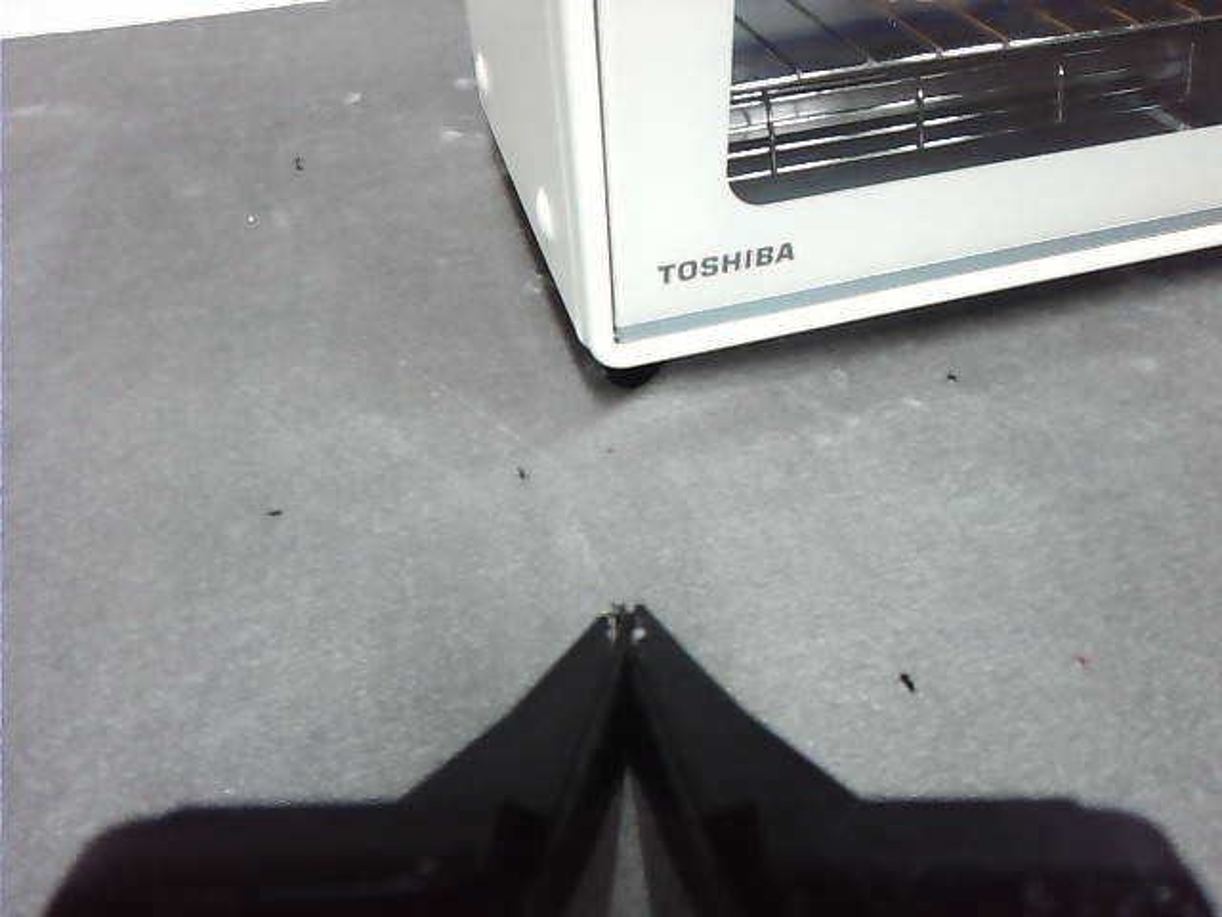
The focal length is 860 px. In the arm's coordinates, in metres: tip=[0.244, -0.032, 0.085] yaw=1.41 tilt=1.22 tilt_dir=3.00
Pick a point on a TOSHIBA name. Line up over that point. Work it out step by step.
TOSHIBA name: pixel (760, 256)
Where the gripper would land: (649, 899)
Gap right in the image ≈ 0.036 m
Gap up in the image ≈ 0.150 m
Image right, in the arm's axes = (cos(yaw), sin(yaw)) = (cos(1.41), sin(1.41)) = (0.160, 0.987)
Image up, in the arm's axes = (-sin(yaw), cos(yaw)) = (-0.987, 0.160)
Move = gap right × image right + gap up × image up = 0.036 × (0.160, 0.987) + 0.150 × (-0.987, 0.160) = (-0.142, 0.060) m
Goal = tip + move = (0.244, -0.032) + (-0.142, 0.060) = (0.102, 0.028) m
Distance to move = √((-0.142)² + 0.060²) = 0.154 m
Lined up before the move (within 0.02 m)? 0.154 ≥ 0.02, so no
